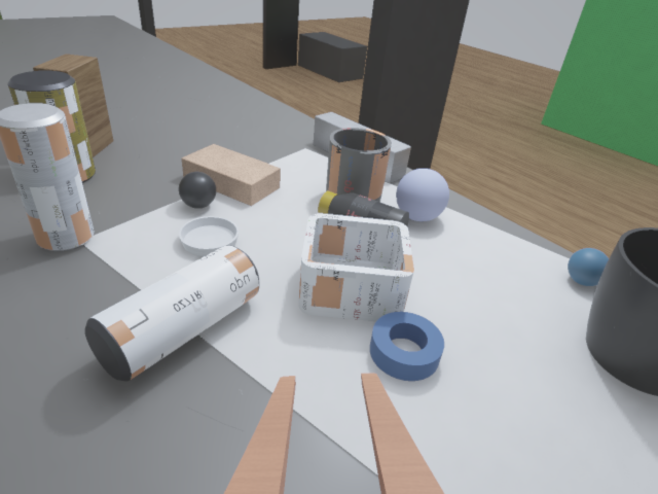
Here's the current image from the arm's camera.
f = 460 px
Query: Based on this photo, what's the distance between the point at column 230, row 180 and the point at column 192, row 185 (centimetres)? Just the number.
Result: 5.4
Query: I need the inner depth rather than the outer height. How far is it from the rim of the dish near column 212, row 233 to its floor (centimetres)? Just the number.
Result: 1.0
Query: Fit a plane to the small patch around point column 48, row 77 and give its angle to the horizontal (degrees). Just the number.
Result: 0
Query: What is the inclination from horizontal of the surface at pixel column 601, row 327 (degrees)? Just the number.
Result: 80
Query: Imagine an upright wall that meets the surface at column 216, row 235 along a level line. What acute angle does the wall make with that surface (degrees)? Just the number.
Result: 90
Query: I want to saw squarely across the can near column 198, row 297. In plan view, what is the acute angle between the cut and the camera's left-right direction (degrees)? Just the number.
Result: 35
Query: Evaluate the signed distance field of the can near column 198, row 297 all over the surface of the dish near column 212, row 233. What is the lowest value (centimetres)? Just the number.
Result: 4.0
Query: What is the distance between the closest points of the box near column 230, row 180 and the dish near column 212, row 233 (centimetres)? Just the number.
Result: 5.4
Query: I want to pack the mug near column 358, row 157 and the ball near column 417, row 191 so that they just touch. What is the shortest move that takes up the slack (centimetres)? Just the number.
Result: 1.8
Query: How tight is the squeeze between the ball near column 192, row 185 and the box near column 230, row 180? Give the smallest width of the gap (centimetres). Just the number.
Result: 1.6
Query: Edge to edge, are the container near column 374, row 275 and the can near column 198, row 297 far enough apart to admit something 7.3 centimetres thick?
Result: no
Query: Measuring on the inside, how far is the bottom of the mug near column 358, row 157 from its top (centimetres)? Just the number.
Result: 7.6
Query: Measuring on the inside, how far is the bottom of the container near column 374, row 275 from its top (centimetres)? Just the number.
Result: 4.7
